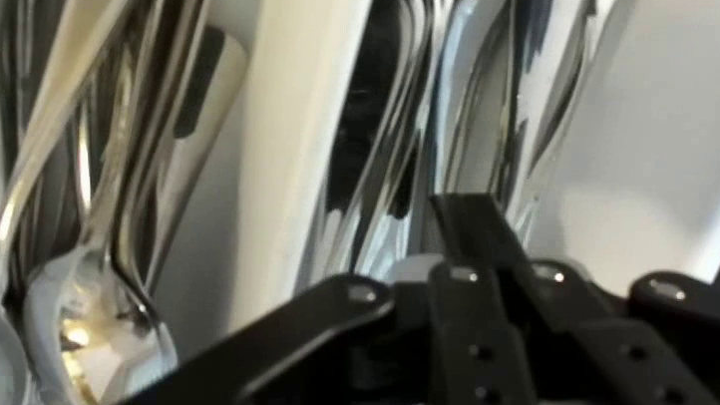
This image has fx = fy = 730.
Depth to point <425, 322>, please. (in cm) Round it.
12 centimeters

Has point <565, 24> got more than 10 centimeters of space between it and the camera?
yes

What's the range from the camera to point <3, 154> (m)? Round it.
0.15 meters

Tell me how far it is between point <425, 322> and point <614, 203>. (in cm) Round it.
9 centimeters

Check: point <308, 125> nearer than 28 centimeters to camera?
yes

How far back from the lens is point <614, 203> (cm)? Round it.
19 centimeters

